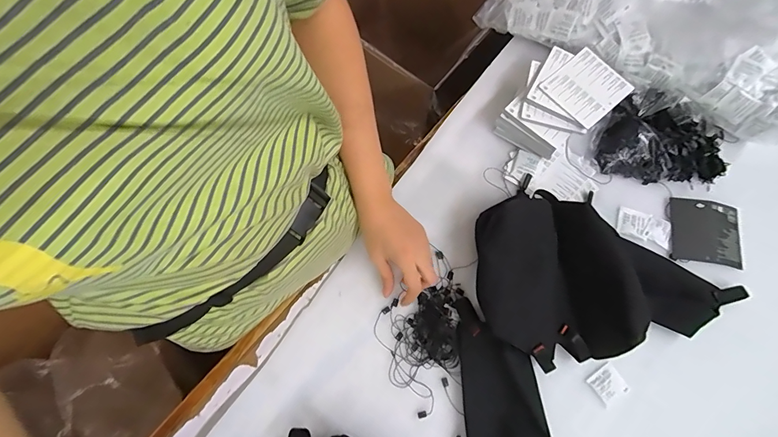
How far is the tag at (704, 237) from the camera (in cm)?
54.1
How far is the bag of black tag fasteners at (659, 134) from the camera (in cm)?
56.0
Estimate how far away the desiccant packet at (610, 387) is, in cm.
49.0
